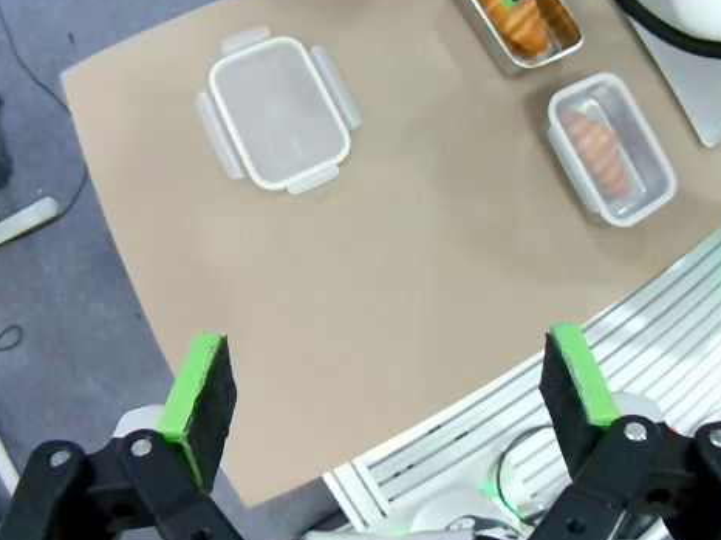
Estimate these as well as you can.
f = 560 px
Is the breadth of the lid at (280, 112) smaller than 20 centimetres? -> yes
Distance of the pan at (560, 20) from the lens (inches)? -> 29.4 inches
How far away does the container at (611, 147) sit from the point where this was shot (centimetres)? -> 72.1 centimetres
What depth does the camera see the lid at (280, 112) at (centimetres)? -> 68.1 centimetres
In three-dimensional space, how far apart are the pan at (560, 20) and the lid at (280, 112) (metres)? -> 0.409 metres
